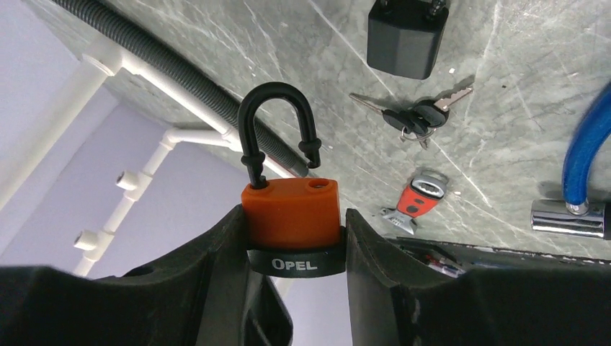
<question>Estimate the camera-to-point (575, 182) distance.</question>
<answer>187 mm</answer>
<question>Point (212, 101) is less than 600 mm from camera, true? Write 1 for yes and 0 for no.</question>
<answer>1</answer>
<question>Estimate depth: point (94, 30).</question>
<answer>391 mm</answer>
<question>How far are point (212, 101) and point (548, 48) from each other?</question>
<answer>314 mm</answer>
